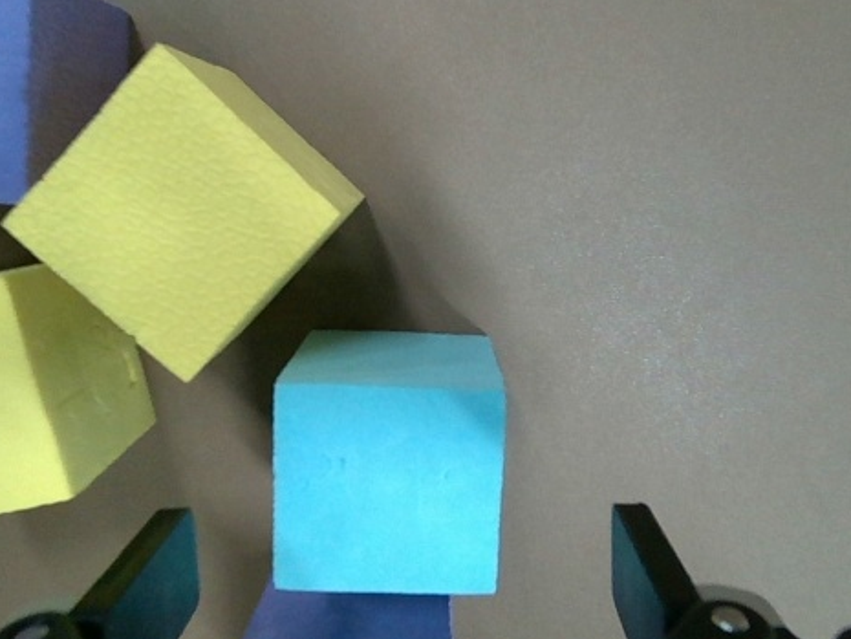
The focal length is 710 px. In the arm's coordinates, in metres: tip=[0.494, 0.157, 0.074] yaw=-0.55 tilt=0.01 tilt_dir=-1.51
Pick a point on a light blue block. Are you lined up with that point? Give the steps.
Light blue block: pixel (388, 420)
Going straight down, the gripper lands at: (409, 475)
Error right in the picture ≈ -0.006 m
Error up in the picture ≈ 0.015 m
Picture right, in the arm's axes = (cos(yaw), sin(yaw)) = (cos(-0.55), sin(-0.55)) = (0.853, -0.523)
Picture up, in the arm's axes = (-sin(yaw), cos(yaw)) = (0.523, 0.853)
Move = error right × picture right + error up × picture up = -0.006 × (0.853, -0.523) + 0.015 × (0.523, 0.853) = (0.003, 0.016) m
Target = tip + move = (0.494, 0.157) + (0.003, 0.016) = (0.497, 0.173) m
Distance to move = √(0.003² + 0.016²) = 0.016 m
Lined up (within 0.02 m)? 0.016 < 0.02, so yes
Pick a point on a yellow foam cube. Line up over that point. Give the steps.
Yellow foam cube: pixel (6, 392)
Going straight down, the gripper lands at: (409, 475)
Error right in the picture ≈ -0.106 m
Error up in the picture ≈ 0.023 m
Picture right, in the arm's axes = (cos(yaw), sin(yaw)) = (cos(-0.55), sin(-0.55)) = (0.853, -0.523)
Picture up, in the arm's axes = (-sin(yaw), cos(yaw)) = (0.523, 0.853)
Move = error right × picture right + error up × picture up = -0.106 × (0.853, -0.523) + 0.023 × (0.523, 0.853) = (-0.078, 0.075) m
Target = tip + move = (0.494, 0.157) + (-0.078, 0.075) = (0.416, 0.232) m
Distance to move = √((-0.078)² + 0.075²) = 0.108 m
Lined up to begin with (within 0.02 m)? 0.108 ≥ 0.02, so no
